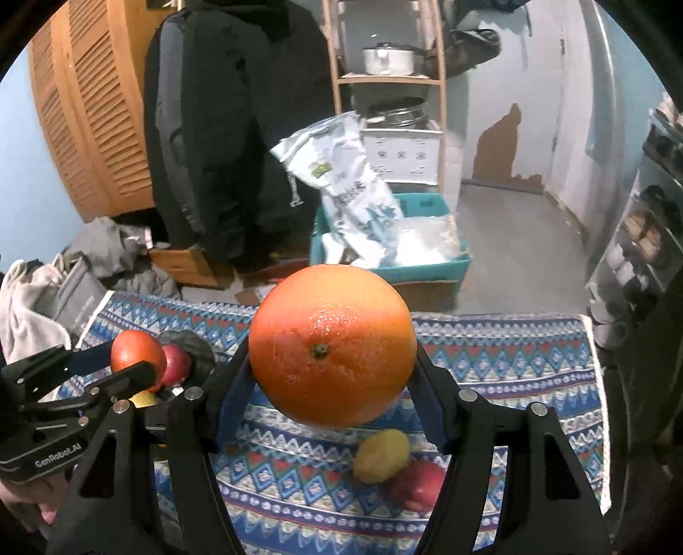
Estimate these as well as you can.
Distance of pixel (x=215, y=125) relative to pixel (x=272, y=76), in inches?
6.7 in
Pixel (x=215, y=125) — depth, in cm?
45.6 cm
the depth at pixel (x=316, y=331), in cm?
8.6 cm
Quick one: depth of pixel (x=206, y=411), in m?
0.069 m
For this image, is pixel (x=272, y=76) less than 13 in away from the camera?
no
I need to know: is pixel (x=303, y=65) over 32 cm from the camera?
yes
